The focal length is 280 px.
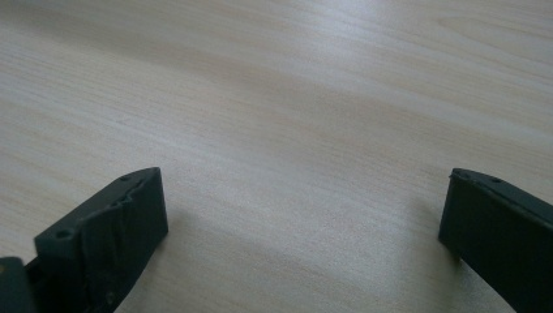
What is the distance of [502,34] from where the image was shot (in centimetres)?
14.4

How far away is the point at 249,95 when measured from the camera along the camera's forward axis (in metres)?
0.127

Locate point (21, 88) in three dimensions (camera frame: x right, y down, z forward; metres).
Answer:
(-0.116, -0.031, 0.129)

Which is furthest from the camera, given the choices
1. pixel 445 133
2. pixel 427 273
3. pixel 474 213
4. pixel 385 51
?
pixel 385 51

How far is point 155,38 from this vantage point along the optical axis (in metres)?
0.143

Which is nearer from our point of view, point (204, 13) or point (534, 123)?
point (534, 123)

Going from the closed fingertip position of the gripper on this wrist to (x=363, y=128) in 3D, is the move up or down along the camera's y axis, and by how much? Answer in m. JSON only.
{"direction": "up", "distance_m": 0.018}

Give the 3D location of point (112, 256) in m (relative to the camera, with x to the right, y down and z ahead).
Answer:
(-0.035, 0.021, 0.060)

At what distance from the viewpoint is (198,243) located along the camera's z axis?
3.94 inches

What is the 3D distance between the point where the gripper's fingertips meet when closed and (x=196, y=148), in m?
0.043

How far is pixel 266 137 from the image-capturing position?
0.387 feet

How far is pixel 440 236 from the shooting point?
0.100 m

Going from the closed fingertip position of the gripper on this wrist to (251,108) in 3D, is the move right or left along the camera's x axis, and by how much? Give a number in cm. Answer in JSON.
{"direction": "left", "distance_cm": 2.0}

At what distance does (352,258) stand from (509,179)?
2.81 inches

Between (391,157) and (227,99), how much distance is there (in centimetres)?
7.4

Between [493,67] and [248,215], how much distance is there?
0.135m

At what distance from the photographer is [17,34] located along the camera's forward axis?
143mm

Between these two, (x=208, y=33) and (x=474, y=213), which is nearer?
(x=474, y=213)

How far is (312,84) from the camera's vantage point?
5.13 inches

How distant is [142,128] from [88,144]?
0.023 m

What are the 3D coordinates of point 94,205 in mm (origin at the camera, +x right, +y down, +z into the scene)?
(-39, 11, 60)

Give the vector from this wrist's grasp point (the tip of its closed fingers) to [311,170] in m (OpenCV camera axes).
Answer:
(0.005, -0.001, 0.000)

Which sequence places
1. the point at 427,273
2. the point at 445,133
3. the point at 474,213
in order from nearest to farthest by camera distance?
the point at 474,213 < the point at 427,273 < the point at 445,133

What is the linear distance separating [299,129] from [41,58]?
0.130m

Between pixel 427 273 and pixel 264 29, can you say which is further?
pixel 264 29

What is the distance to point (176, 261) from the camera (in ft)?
0.320

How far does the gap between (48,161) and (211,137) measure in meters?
0.066
